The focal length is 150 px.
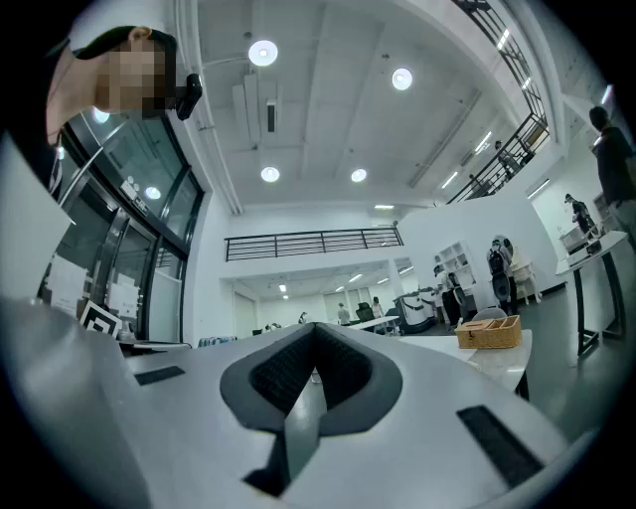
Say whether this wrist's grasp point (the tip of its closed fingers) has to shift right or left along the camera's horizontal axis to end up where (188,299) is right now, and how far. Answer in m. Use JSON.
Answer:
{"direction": "left", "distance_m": 2.722}

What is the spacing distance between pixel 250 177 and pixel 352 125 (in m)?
3.94

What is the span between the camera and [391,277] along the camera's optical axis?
4.73 meters

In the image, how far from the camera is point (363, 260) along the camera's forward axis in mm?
4769

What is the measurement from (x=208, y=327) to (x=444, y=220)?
22.079 feet

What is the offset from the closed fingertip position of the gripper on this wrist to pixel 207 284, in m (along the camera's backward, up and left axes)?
(-3.059, -0.776, 2.724)

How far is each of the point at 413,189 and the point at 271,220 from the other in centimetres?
745.4

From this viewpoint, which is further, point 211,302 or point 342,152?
point 342,152

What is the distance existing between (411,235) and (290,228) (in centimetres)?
429.3

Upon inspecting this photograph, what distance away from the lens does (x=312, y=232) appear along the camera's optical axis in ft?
16.59

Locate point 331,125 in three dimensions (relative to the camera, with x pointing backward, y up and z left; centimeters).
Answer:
(-398.2, 403.4, -43.2)

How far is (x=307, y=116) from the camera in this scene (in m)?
3.49

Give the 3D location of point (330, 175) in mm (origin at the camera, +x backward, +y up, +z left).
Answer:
(-5915, 3196, -524)

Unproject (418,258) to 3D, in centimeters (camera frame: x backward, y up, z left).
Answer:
(-453.5, -26.3, -342.6)

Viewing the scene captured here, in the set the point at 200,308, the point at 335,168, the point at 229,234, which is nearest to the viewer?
the point at 200,308

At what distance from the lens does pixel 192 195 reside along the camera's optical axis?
11.087ft

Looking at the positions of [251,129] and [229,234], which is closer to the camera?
[251,129]

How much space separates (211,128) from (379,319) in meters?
5.78

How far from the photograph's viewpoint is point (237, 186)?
516.2 cm

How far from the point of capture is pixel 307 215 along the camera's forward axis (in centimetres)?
548.5

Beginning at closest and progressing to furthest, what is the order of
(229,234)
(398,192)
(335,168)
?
(229,234)
(335,168)
(398,192)

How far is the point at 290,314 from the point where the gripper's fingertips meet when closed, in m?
8.61

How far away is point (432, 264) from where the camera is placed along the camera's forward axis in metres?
3.93

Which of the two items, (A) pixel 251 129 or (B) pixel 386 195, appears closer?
(A) pixel 251 129

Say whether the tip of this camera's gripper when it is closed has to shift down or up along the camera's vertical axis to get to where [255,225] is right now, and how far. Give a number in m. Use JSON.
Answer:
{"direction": "up", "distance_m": 0.957}

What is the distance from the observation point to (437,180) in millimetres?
6368

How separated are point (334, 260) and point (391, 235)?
2852 mm
